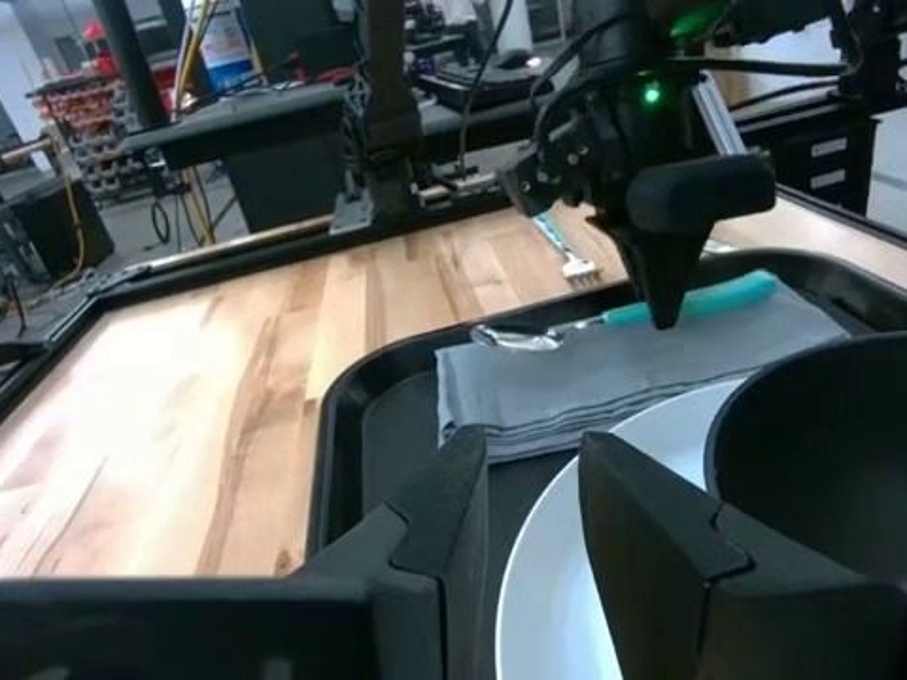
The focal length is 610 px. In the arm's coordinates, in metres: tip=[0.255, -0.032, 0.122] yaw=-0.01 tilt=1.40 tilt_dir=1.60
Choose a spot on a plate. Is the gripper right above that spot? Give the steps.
Plate: pixel (552, 584)
Going straight down, the gripper lands: below the image
Error right in the image ~ -0.008 m
Error up in the image ~ 0.073 m
Image right, in the arm's axes = (cos(yaw), sin(yaw)) = (cos(-0.01), sin(-0.01)) = (1.000, -0.010)
Image up, in the arm's axes = (-sin(yaw), cos(yaw)) = (0.010, 1.000)
Move = error right * image right + error up * image up = -0.008 * (1.000, -0.010) + 0.073 * (0.010, 1.000) = (-0.007, 0.073) m
New position = tip + move = (0.255, -0.032) + (-0.007, 0.073) = (0.248, 0.041) m
Distance to move = sqrt((-0.007)**2 + 0.073**2) = 0.073 m
Lined up (within 0.02 m)? 0.073 >= 0.02, so no
